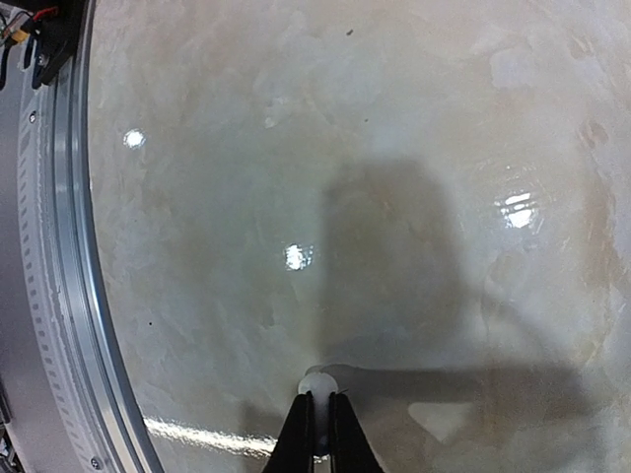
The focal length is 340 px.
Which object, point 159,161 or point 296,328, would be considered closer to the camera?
point 296,328

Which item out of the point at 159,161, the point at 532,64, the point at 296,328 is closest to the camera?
the point at 532,64

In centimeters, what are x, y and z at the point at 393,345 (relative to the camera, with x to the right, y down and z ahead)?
(2.3, 3.4, 9.7)

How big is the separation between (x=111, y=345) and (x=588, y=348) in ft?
0.694

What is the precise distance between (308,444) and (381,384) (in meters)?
0.038

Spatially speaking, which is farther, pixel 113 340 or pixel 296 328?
pixel 113 340

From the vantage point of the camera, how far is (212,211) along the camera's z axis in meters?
0.121

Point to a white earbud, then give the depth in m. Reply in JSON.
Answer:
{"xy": [315, 378], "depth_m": 0.100}

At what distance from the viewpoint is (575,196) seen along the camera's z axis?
0.075 meters

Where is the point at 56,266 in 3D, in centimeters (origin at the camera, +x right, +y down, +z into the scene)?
(-17.5, 2.1, 17.9)

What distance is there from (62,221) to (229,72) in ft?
0.495

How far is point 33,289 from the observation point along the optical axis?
0.201 meters

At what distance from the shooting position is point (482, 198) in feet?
0.282

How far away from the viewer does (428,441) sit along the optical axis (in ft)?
0.304

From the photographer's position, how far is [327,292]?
0.344ft

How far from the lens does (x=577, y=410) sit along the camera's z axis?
73mm

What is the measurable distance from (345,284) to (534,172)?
0.065m

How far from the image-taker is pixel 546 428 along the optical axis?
0.253ft
